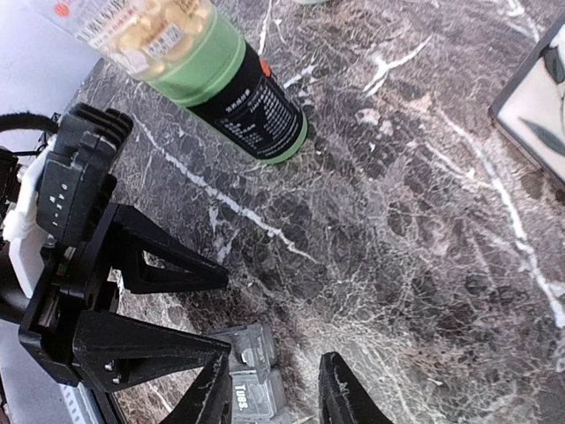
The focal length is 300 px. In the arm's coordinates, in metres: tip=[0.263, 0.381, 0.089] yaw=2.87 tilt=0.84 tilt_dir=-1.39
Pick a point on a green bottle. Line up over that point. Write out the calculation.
Green bottle: at (177, 46)
Spot straight below the gripper: (336, 338)
Error right in the image ≈ -0.024 m
Error up in the image ≈ 0.116 m
Image right, in the arm's axes = (cos(yaw), sin(yaw)) = (cos(2.87), sin(2.87)) = (-0.963, 0.268)
Image up, in the arm's axes = (-sin(yaw), cos(yaw)) = (-0.268, -0.963)
Move = error right × image right + error up × image up = -0.024 × (-0.963, 0.268) + 0.116 × (-0.268, -0.963) = (-0.008, -0.118) m
New position = tip + move = (0.263, 0.381) + (-0.008, -0.118) = (0.255, 0.263) m
Length of the move = √((-0.008)² + (-0.118)²) = 0.118 m
Lined up already (within 0.02 m)? 0.118 ≥ 0.02, so no
